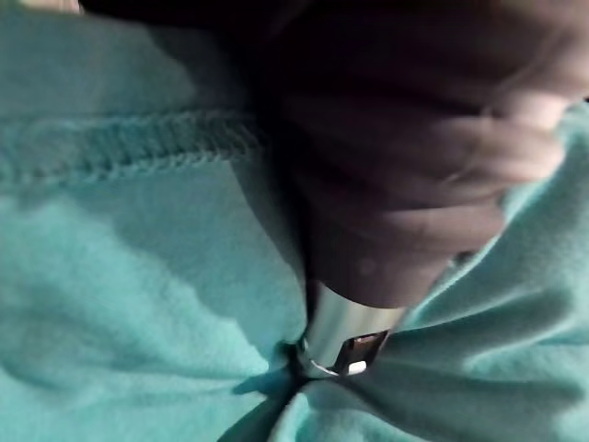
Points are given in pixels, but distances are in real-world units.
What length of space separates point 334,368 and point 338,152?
71mm

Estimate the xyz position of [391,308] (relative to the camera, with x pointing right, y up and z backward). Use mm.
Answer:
(27, -23, -81)

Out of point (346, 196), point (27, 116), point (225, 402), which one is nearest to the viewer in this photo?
point (27, 116)

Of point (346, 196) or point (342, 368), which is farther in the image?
point (342, 368)

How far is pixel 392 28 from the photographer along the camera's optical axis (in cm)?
4.5

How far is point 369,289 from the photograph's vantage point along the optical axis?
7.9cm

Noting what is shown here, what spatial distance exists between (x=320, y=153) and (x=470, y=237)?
4.2cm

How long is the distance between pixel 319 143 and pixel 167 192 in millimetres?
37

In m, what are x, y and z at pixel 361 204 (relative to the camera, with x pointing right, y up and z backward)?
(0.014, 0.006, -0.066)

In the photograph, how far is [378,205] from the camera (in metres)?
0.06

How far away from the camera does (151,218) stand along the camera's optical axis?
67 millimetres

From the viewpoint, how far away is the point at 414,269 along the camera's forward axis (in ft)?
0.25

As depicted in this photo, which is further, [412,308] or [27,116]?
[412,308]

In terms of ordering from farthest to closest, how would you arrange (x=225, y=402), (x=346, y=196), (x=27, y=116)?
1. (x=225, y=402)
2. (x=346, y=196)
3. (x=27, y=116)

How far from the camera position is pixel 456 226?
0.217ft

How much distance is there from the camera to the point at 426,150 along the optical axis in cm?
5.4

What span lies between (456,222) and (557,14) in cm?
4.0

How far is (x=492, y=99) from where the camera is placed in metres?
0.05

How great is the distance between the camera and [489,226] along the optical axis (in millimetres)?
68

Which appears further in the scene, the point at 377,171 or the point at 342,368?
the point at 342,368

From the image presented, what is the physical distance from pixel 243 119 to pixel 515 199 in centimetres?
7.3

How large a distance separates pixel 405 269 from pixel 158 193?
64 millimetres

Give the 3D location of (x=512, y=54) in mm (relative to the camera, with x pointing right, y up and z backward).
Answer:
(33, 27, -43)
